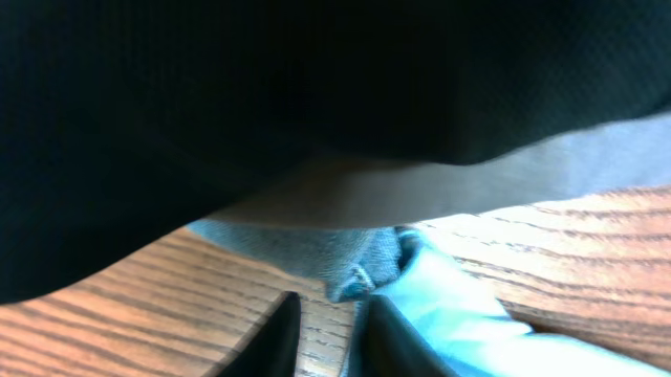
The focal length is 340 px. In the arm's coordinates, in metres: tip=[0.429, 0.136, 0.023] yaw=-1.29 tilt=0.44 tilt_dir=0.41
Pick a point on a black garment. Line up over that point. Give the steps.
Black garment: pixel (173, 97)
Where the gripper would land: (333, 309)
Error right in the image ≈ -0.018 m
Error up in the image ≈ 0.047 m
Image right, in the arm's axes = (cos(yaw), sin(yaw)) = (cos(-1.29), sin(-1.29)) = (0.277, -0.961)
Image up, in the arm's axes = (-sin(yaw), cos(yaw)) = (0.961, 0.277)
Move = error right · image right + error up · image up = -0.018 · (0.277, -0.961) + 0.047 · (0.961, 0.277) = (0.040, 0.030) m
Goal = tip + move = (0.429, 0.136) + (0.040, 0.030) = (0.469, 0.166) m
Distance to move = √(0.040² + 0.030²) = 0.050 m
Lined up before the move (within 0.02 m)? 0.050 ≥ 0.02, so no
